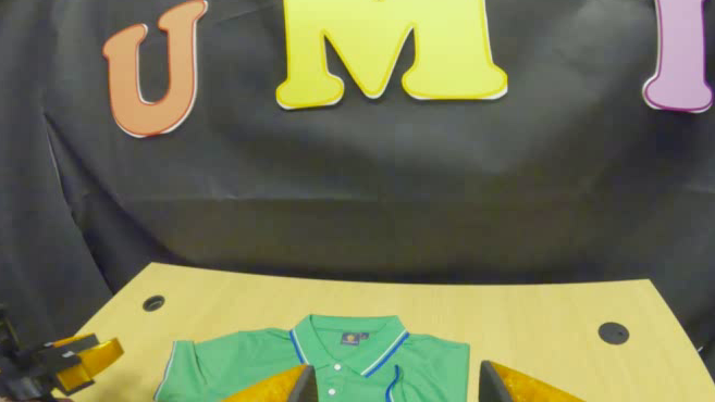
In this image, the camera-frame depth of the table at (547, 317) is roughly 46.3 centimeters.
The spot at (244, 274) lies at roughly 67.9 centimeters from the camera.
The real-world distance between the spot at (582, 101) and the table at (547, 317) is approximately 38.7 centimeters.
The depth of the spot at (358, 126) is 52.4 centimeters.
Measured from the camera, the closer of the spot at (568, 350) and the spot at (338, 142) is the spot at (568, 350).
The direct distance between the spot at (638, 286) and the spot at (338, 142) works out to 61.7 centimeters.
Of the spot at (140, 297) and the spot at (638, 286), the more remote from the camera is the spot at (140, 297).
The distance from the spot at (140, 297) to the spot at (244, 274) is 25.2 centimeters.
